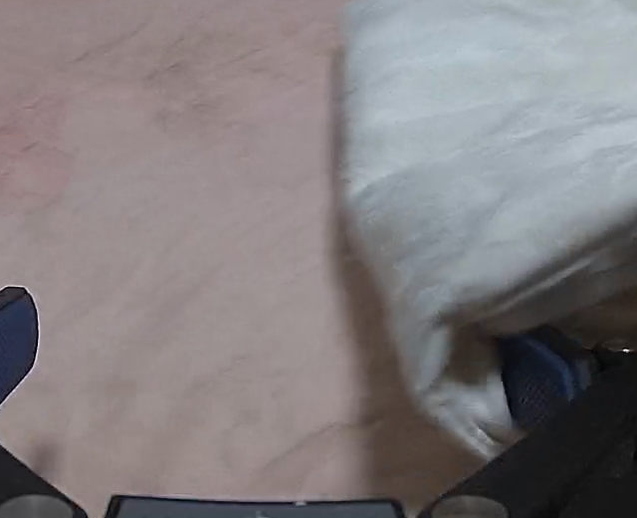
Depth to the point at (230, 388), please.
The camera is 0.193 metres from the point at (230, 388).

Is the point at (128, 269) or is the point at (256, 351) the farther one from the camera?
Looks like the point at (128, 269).

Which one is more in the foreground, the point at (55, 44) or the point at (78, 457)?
The point at (78, 457) is nearer.

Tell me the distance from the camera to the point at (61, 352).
It's about 0.215 metres away.

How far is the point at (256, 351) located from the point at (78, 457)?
Around 0.056 metres, point to point.

